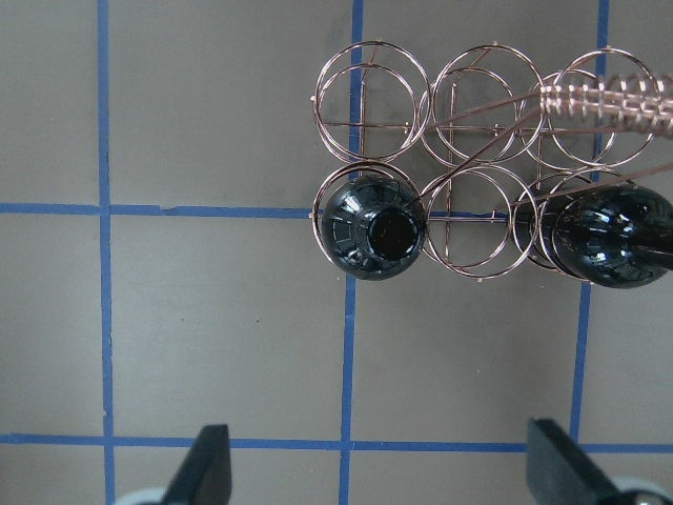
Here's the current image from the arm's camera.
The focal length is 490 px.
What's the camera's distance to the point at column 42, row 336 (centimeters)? In camera coordinates, the point at column 42, row 336 has a depth of 48.8 centimeters.
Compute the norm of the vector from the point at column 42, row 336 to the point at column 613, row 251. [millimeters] The actual distance between the point at column 42, row 336 and the point at column 613, row 251 is close to 515 millimeters.
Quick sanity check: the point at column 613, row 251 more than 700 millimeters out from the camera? no
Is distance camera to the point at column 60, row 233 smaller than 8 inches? no
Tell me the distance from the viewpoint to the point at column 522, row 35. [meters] The z-distance from the camera to the point at column 522, row 35 is 0.466 meters.
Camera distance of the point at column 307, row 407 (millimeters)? The point at column 307, row 407 appears at a camera distance of 499 millimeters.
